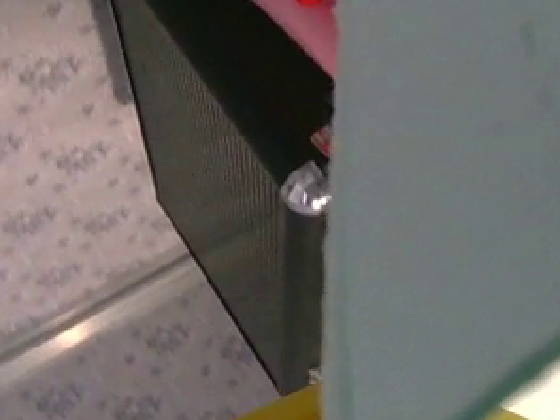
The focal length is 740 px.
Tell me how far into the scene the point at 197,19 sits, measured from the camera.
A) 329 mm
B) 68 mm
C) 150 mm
A
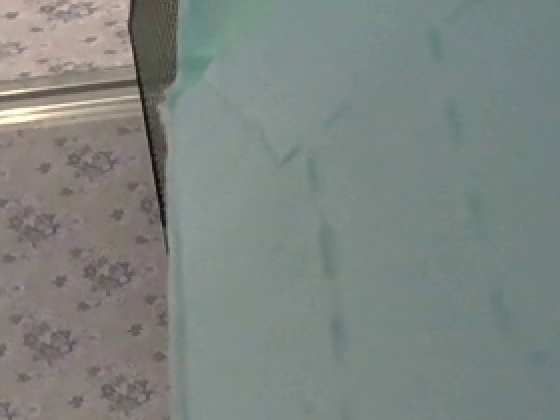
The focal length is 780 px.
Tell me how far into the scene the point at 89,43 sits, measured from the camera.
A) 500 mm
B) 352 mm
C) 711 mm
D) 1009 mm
C
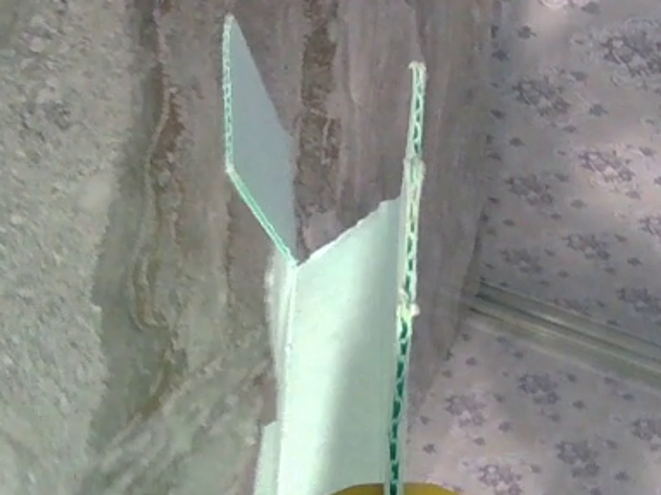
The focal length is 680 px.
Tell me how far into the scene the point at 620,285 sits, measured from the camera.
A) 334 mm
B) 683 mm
B
